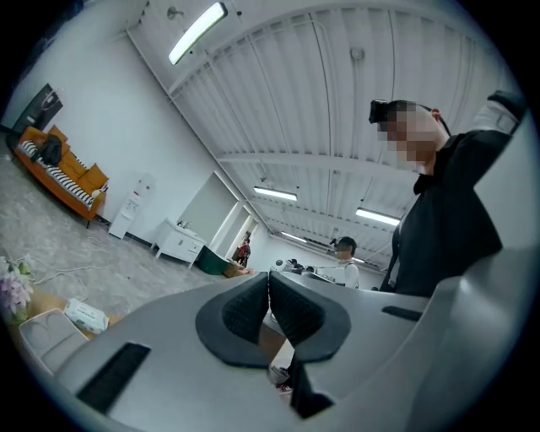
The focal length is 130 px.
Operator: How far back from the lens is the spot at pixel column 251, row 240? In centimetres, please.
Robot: approximately 503.1 centimetres
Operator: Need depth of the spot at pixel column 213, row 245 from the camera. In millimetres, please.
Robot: approximately 4026 millimetres
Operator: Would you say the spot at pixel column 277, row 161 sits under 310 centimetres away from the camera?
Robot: yes
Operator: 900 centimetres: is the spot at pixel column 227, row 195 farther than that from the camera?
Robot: no
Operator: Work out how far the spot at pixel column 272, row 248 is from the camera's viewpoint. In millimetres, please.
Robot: approximately 5211 millimetres
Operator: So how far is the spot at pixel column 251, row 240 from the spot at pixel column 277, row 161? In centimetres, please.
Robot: approximately 354.8 centimetres
